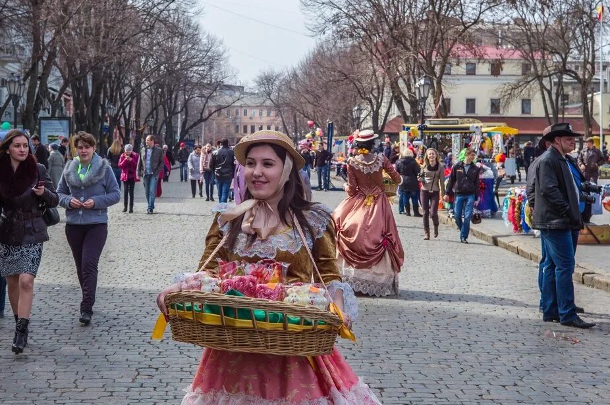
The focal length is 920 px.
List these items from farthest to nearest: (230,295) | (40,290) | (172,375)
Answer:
1. (40,290)
2. (172,375)
3. (230,295)

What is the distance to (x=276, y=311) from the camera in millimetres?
3257

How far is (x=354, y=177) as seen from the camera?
35.5 feet

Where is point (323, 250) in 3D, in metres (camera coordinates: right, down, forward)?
(0.07, 0.20, 3.85)

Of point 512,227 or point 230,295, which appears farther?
point 512,227

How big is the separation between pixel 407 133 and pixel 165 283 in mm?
23121

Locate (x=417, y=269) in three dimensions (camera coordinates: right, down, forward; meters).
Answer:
(1.53, 0.91, 12.71)

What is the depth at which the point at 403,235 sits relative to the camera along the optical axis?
58.0ft

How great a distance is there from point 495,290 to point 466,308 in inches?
56.5

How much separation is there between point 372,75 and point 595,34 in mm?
15725

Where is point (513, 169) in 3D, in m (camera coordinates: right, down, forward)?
(9.01, -1.41, 40.33)

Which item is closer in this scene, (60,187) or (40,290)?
(60,187)

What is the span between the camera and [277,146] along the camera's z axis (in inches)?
149

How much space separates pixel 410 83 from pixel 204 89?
24.4m

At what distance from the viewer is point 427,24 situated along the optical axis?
38.6 metres

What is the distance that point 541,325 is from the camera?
8691 mm

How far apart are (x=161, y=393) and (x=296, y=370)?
2.52 metres

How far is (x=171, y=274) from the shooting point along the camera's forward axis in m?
11.7

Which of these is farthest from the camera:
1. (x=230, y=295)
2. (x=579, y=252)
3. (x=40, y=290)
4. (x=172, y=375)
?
(x=579, y=252)

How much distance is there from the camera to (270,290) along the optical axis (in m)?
3.52

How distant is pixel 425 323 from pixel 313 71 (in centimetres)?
6778

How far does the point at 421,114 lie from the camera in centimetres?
3271

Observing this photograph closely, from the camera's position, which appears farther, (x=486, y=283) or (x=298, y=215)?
(x=486, y=283)
